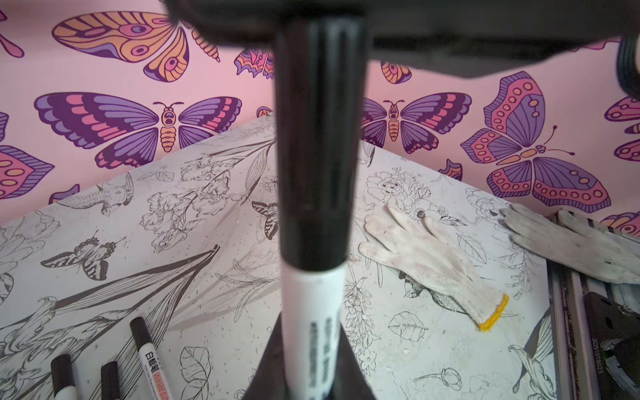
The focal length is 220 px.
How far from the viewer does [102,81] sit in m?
0.38

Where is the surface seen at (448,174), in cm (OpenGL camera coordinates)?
(36.1, 4.9, -57.5)

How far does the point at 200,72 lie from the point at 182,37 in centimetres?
6.7

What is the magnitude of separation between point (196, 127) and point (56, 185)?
268 mm

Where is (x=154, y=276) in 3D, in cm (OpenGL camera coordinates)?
(-20.7, -10.3, -30.6)

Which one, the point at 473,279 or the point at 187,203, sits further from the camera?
the point at 187,203

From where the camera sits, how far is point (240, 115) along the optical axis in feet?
2.09

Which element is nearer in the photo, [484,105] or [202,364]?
[202,364]

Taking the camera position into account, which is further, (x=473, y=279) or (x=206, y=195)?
(x=206, y=195)

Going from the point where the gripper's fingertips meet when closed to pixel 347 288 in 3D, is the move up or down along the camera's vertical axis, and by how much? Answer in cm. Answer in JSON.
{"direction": "down", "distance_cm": 7.1}

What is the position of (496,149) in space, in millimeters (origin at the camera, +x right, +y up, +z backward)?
(415, 93, -491)

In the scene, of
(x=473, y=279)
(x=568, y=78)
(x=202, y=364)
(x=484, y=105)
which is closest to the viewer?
(x=202, y=364)

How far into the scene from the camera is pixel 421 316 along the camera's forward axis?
0.29 m

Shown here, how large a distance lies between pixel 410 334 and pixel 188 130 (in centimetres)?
57.4

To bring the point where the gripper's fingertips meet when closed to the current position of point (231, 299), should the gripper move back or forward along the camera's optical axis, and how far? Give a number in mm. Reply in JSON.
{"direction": "forward", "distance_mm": 197}

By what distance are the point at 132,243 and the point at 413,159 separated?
2.090ft

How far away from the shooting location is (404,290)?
31.8cm

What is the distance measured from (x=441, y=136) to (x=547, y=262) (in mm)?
303

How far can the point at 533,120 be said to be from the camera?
1.421ft

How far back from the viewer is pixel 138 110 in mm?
442

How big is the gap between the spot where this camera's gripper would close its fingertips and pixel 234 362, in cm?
20.7

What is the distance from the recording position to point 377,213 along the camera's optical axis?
1.395 ft

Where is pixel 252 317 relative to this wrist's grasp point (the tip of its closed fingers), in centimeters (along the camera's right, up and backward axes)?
(-6.7, -9.0, -18.4)

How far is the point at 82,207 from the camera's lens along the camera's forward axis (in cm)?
38.0

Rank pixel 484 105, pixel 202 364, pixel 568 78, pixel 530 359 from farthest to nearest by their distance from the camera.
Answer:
pixel 484 105 → pixel 568 78 → pixel 530 359 → pixel 202 364

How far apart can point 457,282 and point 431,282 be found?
0.04 m

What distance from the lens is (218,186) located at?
445 mm
